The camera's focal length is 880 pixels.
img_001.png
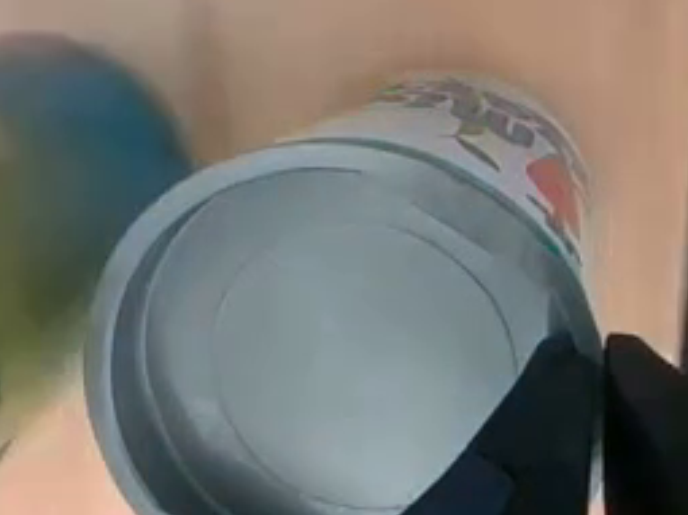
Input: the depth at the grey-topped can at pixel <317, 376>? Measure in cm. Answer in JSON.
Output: {"result_cm": 12.1}
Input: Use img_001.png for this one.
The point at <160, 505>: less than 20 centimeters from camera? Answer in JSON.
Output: {"result": true}
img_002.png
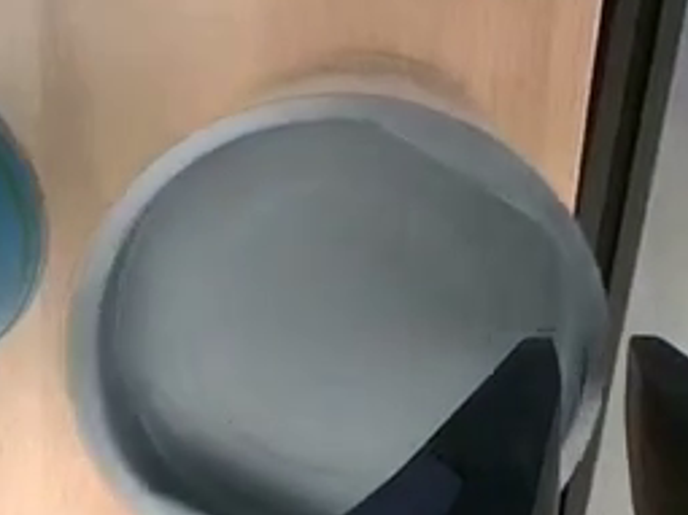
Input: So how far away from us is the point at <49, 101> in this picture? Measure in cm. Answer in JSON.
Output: {"result_cm": 18.7}
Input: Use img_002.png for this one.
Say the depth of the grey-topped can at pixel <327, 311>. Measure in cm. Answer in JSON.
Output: {"result_cm": 14.2}
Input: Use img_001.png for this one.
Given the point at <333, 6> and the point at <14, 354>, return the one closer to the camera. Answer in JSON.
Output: {"result": "point at <14, 354>"}
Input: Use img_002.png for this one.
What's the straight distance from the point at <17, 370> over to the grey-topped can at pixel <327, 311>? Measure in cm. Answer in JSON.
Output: {"result_cm": 9.4}
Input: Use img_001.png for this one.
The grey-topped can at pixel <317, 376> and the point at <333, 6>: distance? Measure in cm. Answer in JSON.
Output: {"result_cm": 9.7}
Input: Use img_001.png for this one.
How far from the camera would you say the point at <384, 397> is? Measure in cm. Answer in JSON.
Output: {"result_cm": 12.0}
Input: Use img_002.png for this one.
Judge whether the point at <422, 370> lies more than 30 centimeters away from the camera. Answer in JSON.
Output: {"result": false}
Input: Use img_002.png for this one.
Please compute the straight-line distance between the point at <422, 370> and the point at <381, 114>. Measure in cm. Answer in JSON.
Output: {"result_cm": 4.2}
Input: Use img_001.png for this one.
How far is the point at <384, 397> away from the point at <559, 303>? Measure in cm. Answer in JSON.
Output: {"result_cm": 2.9}
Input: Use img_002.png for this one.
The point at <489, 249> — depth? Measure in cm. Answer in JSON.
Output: {"result_cm": 13.5}
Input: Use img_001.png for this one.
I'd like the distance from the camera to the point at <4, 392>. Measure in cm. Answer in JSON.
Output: {"result_cm": 11.9}
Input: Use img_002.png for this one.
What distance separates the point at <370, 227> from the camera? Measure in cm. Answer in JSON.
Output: {"result_cm": 13.9}
